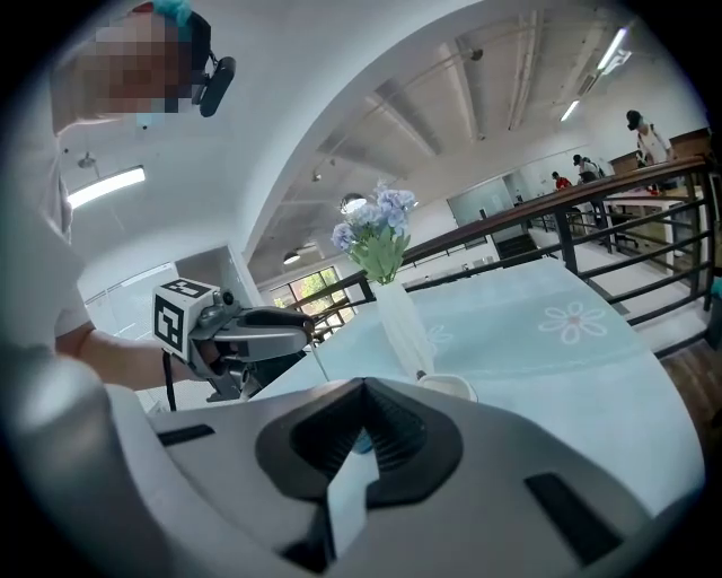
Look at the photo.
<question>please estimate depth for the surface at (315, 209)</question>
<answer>480 centimeters</answer>
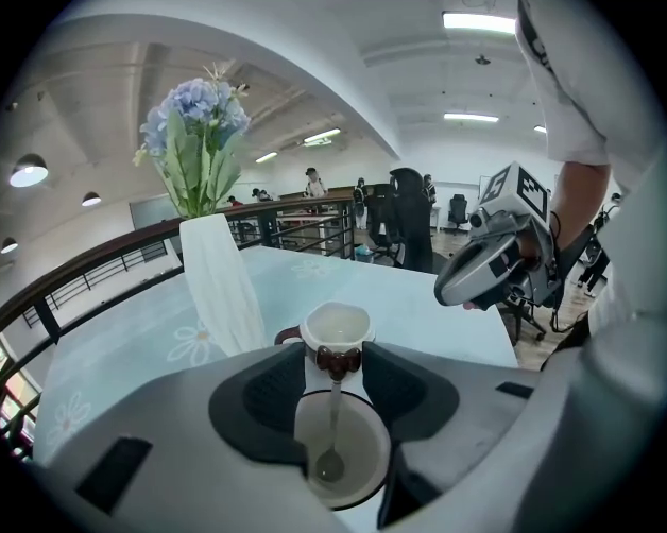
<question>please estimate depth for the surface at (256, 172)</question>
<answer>471 centimeters</answer>
